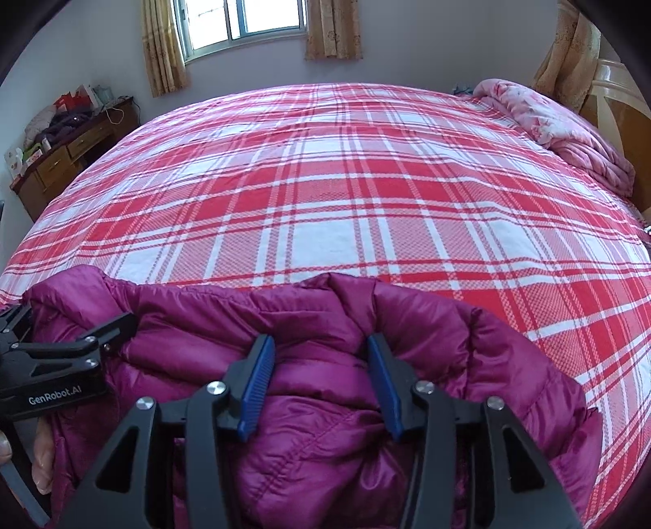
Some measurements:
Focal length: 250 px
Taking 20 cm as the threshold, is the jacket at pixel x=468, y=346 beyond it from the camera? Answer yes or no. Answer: no
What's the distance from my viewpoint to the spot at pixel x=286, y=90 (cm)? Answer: about 66.2 cm
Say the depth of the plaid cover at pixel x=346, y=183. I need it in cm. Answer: about 20.5 cm
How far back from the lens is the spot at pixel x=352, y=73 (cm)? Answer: about 124.3 cm
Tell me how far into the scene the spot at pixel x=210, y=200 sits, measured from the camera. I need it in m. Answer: about 0.209 m
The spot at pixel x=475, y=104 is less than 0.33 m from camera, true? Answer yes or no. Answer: no
